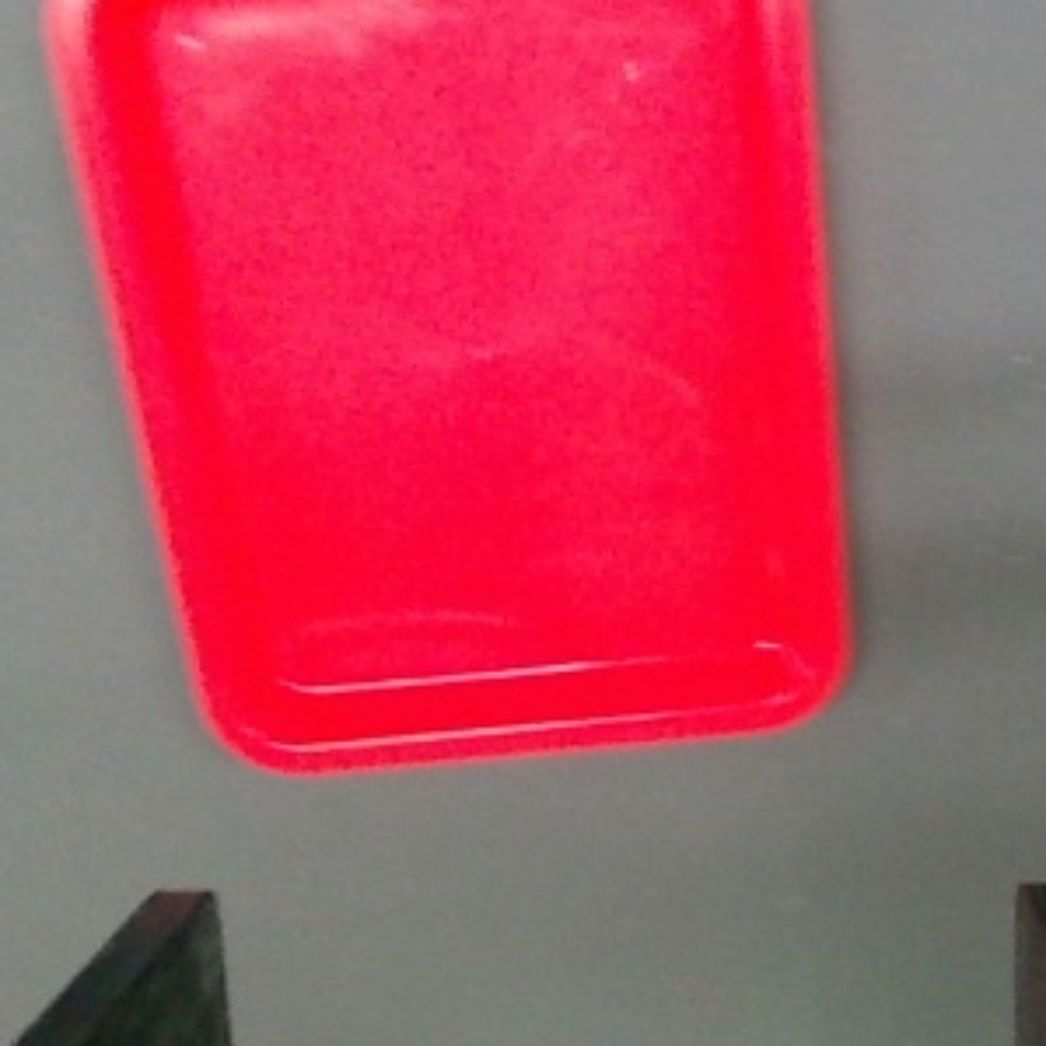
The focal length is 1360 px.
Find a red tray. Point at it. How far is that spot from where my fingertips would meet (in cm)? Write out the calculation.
Where the fingertips would meet: pixel (625, 975), depth ≈ 16.4 cm
Red tray: pixel (446, 176), depth ≈ 51.9 cm
Forward = object depth - fingertip depth = 51.9 - 16.4 = 35.5 cm
Right of the fingertips ≈ -9.1 cm
Down from the fingertips ≈ -17.2 cm
Straight-line distance = sqrt(forward^2 + right^2 + down^2) = sqrt(35.5^2 + (-9.1)^2 + (-17.2)^2) = 40.5 cm
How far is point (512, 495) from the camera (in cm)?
55.8
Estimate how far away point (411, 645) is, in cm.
57.8
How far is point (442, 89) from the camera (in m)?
0.509
